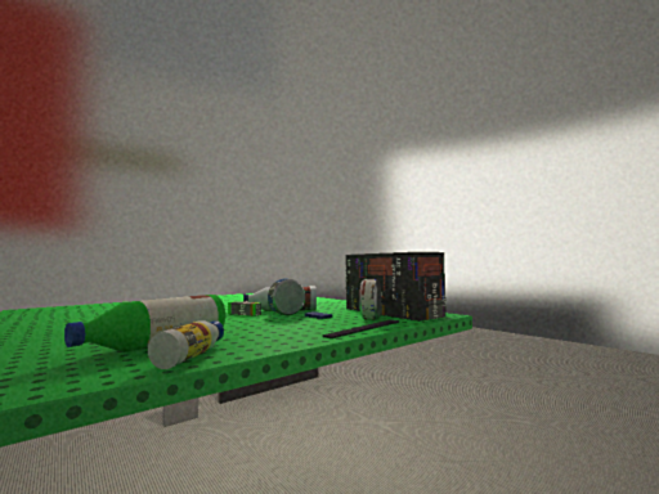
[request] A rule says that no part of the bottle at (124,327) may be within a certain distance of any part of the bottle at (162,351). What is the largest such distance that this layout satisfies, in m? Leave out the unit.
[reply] 0.03
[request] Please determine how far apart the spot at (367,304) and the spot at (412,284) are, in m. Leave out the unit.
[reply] 0.11
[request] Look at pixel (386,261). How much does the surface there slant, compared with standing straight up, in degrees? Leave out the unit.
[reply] 0
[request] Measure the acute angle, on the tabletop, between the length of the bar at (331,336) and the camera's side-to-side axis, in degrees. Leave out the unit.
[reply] 46
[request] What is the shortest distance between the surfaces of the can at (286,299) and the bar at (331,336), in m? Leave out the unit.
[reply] 0.21
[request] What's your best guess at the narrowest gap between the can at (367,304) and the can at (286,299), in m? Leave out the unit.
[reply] 0.15
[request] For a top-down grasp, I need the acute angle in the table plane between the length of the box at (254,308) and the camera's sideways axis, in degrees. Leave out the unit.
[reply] 27
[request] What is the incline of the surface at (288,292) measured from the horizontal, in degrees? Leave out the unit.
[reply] 90
